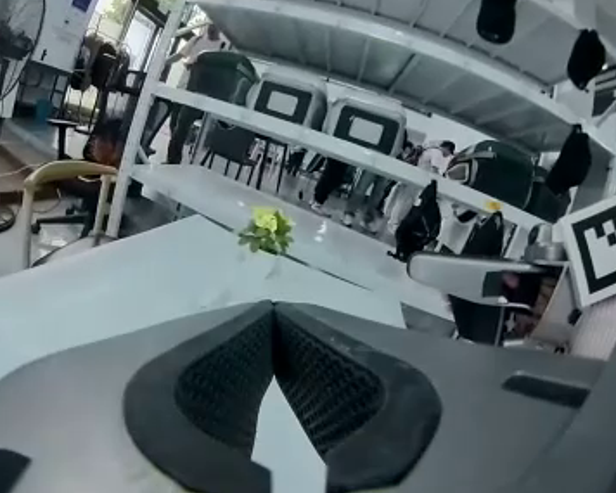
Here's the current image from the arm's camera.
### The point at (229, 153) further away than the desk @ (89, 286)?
Yes.

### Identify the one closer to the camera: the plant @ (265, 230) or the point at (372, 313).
plant @ (265, 230)

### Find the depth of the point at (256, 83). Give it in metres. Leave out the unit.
0.919

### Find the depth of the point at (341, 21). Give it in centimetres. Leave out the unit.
67.0

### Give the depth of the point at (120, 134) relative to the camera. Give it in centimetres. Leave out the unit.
130.4

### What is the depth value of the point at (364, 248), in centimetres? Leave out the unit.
122.6

